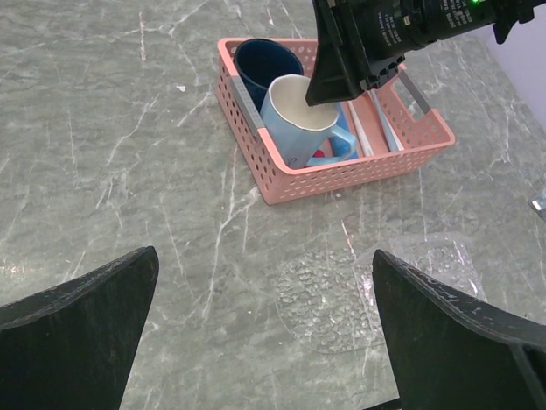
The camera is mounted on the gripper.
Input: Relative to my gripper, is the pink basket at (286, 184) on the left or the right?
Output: right
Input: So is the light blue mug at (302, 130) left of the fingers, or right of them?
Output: right
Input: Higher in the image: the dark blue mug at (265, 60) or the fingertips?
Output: the dark blue mug at (265, 60)
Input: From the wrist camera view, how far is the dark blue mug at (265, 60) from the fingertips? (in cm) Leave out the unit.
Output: 41.1
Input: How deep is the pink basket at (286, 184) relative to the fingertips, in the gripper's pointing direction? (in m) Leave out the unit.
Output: 0.213
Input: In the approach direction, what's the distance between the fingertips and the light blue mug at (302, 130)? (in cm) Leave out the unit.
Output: 23.6
